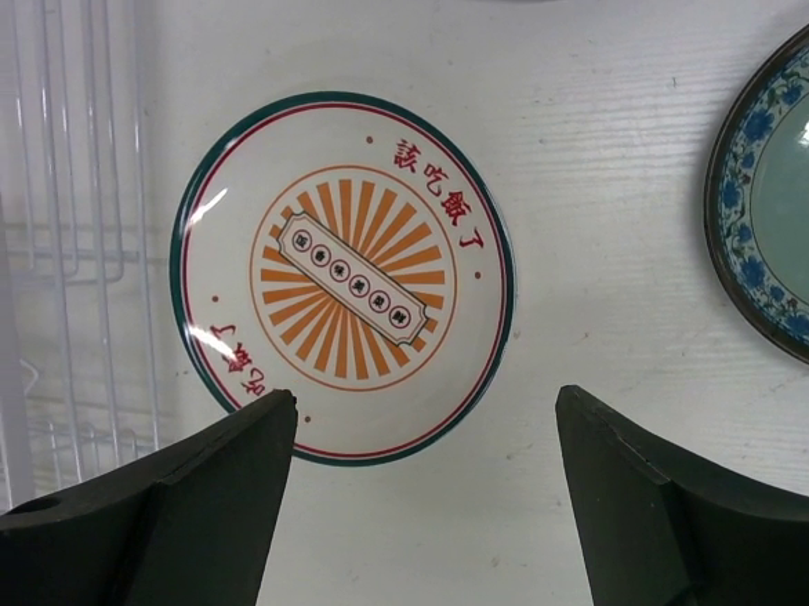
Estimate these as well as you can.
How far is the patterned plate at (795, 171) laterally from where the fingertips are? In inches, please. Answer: right: 5.9 in
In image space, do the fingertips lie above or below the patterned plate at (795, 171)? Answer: below
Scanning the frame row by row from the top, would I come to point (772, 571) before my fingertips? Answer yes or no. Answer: no
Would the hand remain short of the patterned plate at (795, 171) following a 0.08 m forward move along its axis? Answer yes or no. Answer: yes
